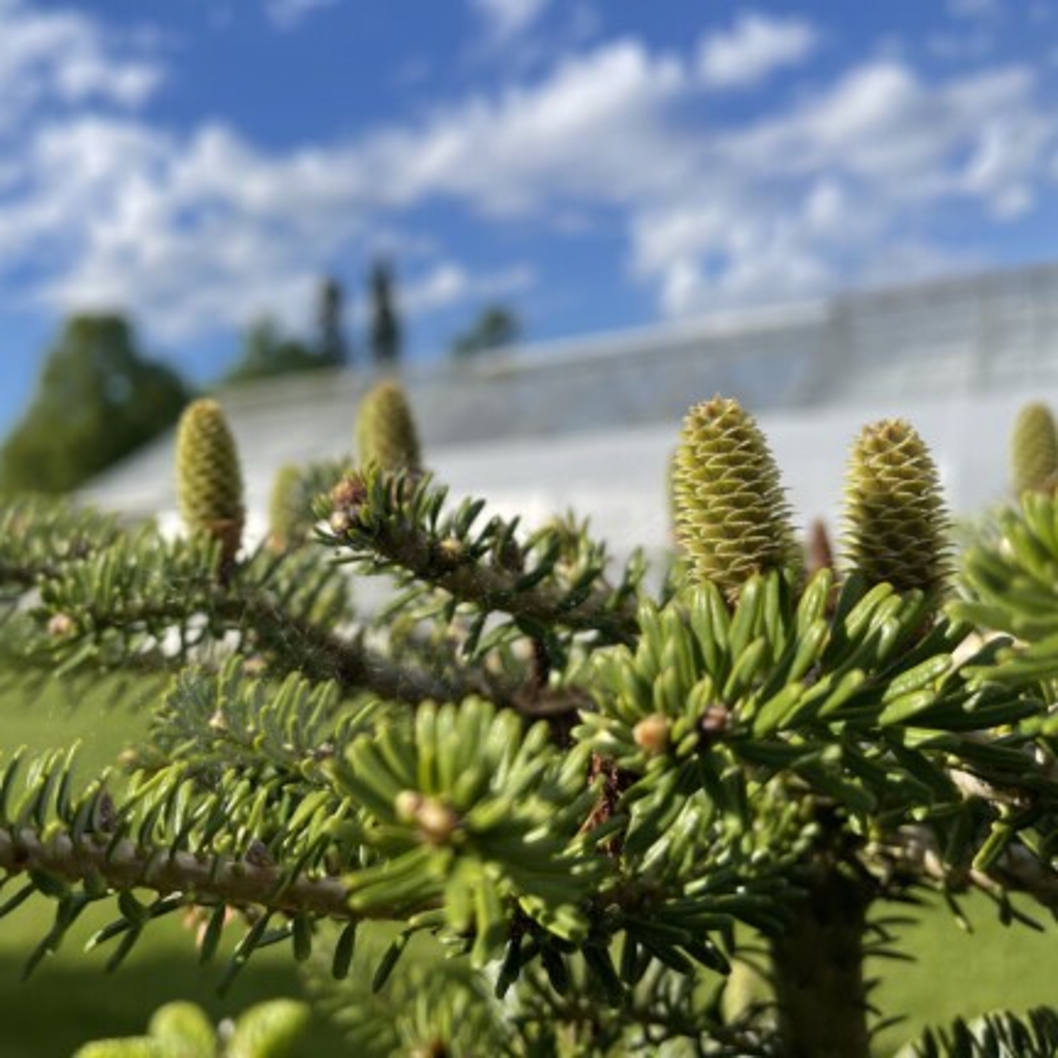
Q: Calculate the distance from the spruce branch at [476, 557] to the young spruce cone at [731, 498]. (in meters)
A: approx. 0.06 m
Q: Which is closest to the camera between the surface at [238, 640] and the spruce branch at [476, 557]?
A: the spruce branch at [476, 557]
Q: How far off is the young spruce cone at [731, 498] from whoever took this picture in meters?
A: approx. 0.32 m
